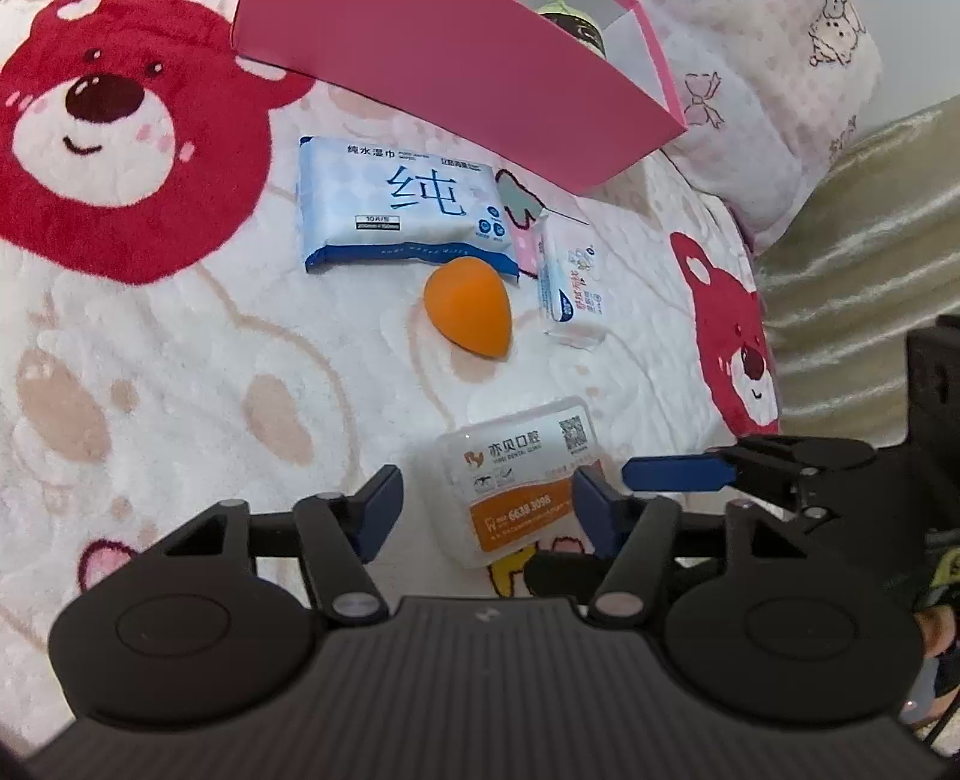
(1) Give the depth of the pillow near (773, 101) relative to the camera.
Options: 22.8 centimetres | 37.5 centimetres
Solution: 37.5 centimetres
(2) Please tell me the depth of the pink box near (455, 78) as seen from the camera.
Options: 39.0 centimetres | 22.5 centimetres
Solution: 22.5 centimetres
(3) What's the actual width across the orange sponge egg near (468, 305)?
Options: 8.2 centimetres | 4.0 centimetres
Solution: 4.0 centimetres
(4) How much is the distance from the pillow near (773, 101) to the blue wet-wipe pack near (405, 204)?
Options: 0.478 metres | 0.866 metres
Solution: 0.478 metres
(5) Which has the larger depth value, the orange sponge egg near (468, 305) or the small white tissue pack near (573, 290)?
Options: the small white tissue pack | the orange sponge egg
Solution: the small white tissue pack
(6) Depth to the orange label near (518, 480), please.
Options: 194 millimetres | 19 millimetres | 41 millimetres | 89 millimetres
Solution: 194 millimetres
